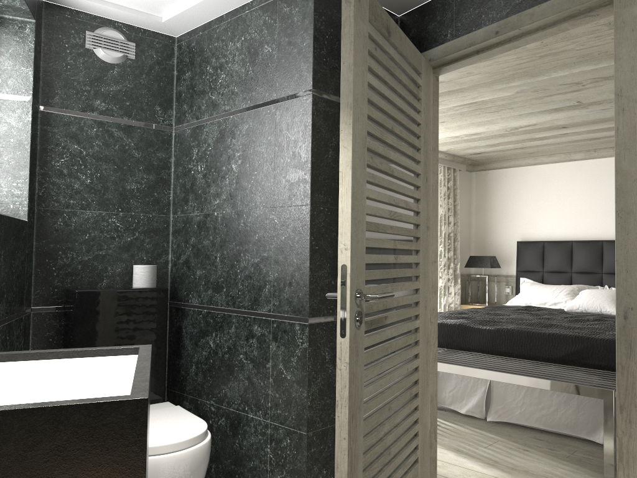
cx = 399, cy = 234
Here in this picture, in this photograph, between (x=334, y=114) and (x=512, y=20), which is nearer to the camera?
(x=512, y=20)

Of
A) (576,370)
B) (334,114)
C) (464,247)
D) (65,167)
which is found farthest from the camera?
(464,247)

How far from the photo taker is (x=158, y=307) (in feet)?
10.5

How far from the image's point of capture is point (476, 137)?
6.34 m

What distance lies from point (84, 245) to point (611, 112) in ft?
14.9

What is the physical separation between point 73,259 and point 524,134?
15.3 feet

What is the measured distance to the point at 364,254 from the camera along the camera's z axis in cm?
212

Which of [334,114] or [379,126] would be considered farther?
[334,114]

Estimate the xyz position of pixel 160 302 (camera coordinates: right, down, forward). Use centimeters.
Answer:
(-142, 40, 321)

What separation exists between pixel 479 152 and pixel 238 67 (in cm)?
463

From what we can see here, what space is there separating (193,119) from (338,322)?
203 cm

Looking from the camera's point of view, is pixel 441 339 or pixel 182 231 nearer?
pixel 182 231

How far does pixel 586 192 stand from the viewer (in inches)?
282

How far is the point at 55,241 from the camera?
308cm

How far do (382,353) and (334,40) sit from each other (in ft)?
5.27

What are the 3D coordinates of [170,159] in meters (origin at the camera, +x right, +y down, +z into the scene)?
(-1.48, -0.49, 3.51)

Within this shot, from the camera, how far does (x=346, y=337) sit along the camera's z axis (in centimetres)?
198

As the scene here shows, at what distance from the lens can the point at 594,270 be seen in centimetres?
692

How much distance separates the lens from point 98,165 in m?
3.23

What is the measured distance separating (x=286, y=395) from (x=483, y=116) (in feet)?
11.9

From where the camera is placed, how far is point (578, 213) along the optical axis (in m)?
7.21

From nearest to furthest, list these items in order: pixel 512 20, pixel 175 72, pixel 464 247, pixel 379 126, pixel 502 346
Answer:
pixel 379 126 < pixel 512 20 < pixel 175 72 < pixel 502 346 < pixel 464 247

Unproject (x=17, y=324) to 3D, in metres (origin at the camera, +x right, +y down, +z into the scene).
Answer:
(-1.90, 0.45, 2.71)
